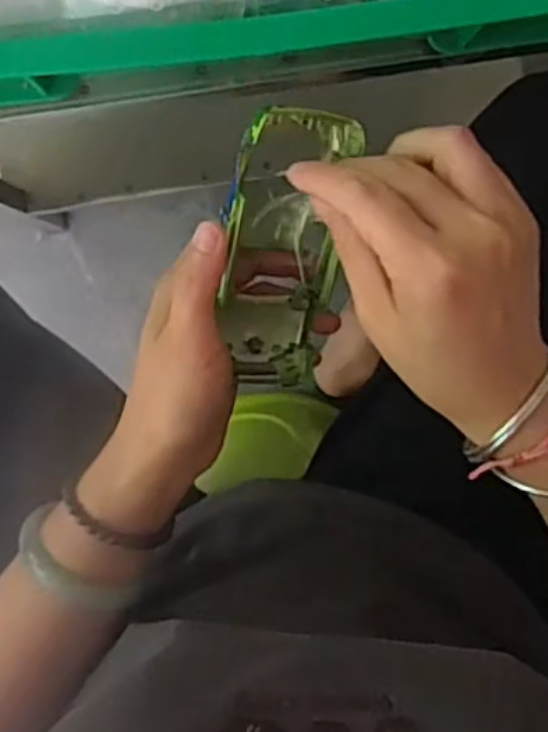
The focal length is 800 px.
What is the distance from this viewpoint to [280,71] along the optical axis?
15.87 inches

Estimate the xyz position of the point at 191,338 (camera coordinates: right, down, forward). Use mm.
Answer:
(-35, -14, 335)

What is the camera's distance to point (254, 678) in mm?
293

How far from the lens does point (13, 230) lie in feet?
2.806

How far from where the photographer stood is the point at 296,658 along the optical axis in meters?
0.305

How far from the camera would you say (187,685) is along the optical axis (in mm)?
289

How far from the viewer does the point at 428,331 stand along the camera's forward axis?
289mm

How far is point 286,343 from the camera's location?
1.313 feet

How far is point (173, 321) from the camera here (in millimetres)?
337

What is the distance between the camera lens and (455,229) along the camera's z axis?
282mm
